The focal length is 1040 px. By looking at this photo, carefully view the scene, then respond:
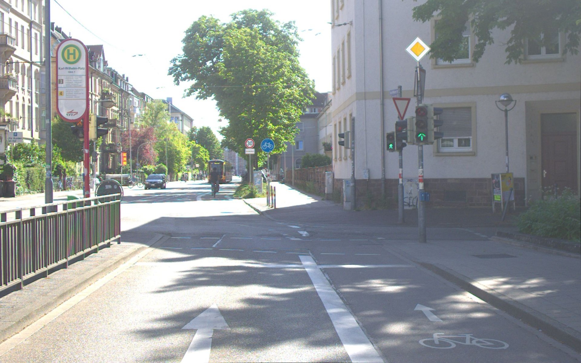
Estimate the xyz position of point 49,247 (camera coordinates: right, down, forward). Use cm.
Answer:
(-310, 90, 1344)

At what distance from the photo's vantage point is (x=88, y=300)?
1251cm

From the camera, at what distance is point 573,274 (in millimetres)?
14362

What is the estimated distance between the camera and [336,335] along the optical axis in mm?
9815

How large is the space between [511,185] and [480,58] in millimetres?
5440

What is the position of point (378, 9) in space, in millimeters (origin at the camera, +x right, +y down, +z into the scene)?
(3156, -5854, 36331)

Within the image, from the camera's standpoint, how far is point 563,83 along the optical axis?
34.0 m

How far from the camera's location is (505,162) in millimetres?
34838

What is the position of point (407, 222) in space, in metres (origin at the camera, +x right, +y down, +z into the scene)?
(3.62, 1.34, 31.69)

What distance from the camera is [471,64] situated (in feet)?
116

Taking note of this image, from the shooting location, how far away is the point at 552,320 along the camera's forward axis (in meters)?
10.3

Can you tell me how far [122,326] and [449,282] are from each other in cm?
606

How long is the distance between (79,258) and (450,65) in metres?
22.6

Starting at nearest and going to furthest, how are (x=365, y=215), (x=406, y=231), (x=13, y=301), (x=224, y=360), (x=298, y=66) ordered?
(x=224, y=360) → (x=13, y=301) → (x=406, y=231) → (x=365, y=215) → (x=298, y=66)

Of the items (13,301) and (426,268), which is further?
(426,268)

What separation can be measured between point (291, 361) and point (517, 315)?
12.7 ft

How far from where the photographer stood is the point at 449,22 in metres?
29.7

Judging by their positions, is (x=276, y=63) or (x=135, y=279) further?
(x=276, y=63)

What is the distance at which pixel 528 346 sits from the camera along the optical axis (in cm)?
927

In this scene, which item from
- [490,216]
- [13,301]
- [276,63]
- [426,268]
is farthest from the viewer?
[276,63]

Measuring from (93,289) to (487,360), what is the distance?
6.45m

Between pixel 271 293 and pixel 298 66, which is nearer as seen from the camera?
pixel 271 293

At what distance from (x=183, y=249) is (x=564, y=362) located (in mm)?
13599
